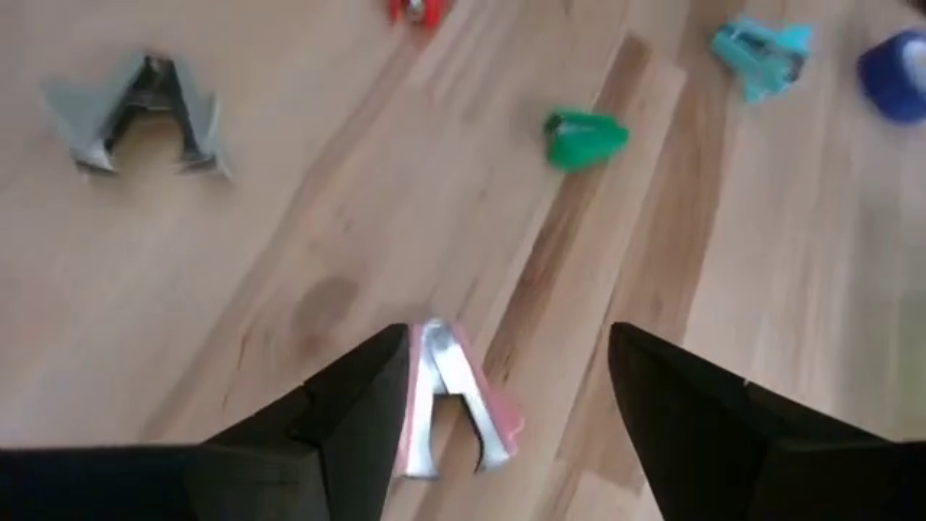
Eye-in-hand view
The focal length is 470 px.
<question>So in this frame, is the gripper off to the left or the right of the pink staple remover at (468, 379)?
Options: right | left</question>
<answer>right</answer>
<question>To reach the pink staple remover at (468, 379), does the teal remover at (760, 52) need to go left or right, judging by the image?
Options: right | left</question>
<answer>left</answer>
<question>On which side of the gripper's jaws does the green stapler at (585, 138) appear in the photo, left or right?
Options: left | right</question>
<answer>right</answer>
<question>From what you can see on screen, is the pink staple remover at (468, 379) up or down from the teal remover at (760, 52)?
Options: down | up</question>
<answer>down</answer>
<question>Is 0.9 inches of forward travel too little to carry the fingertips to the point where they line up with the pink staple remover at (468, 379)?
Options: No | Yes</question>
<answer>Yes</answer>
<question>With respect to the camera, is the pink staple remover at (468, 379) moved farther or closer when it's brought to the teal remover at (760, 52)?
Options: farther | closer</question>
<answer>farther</answer>
